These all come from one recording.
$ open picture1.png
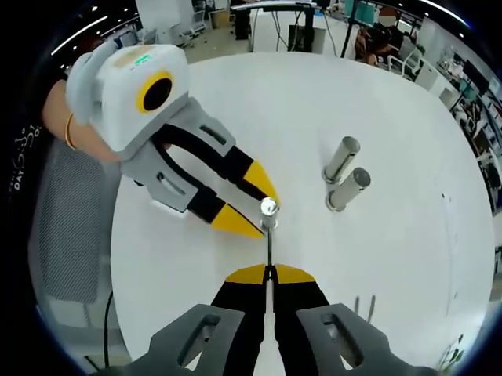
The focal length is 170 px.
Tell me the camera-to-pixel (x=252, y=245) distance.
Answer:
About 169 mm.
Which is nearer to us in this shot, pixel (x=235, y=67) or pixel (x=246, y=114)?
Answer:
Pixel (x=246, y=114).
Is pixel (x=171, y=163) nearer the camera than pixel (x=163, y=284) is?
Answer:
Yes.
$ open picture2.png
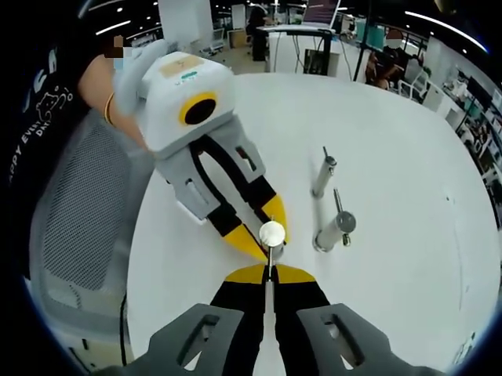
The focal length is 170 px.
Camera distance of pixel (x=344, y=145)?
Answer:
About 255 mm.
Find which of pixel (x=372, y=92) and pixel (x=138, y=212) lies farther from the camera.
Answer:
Pixel (x=372, y=92).
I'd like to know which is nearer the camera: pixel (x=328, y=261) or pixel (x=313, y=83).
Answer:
Pixel (x=328, y=261).
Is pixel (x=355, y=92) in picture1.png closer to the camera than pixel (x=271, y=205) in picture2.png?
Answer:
No.
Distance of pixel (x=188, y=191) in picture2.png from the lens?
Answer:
About 123 mm.
